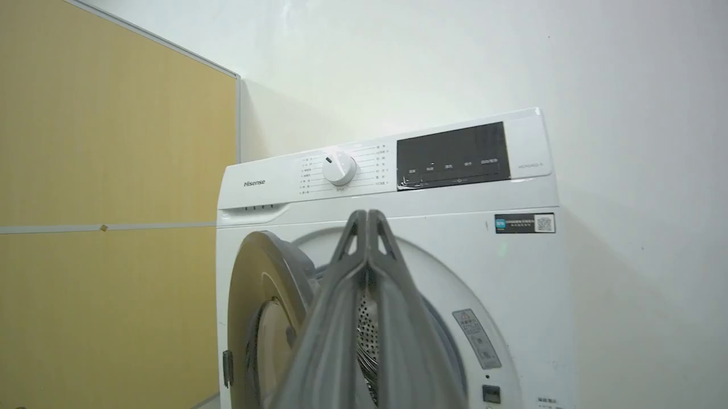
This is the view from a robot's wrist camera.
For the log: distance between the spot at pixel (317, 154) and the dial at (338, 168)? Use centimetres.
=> 6.2 centimetres
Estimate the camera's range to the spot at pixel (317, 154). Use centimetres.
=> 49.4 centimetres
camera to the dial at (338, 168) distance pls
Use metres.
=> 0.458 metres
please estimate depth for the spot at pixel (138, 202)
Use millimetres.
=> 887 millimetres
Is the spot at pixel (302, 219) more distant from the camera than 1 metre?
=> No
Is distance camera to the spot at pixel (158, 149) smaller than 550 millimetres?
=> No
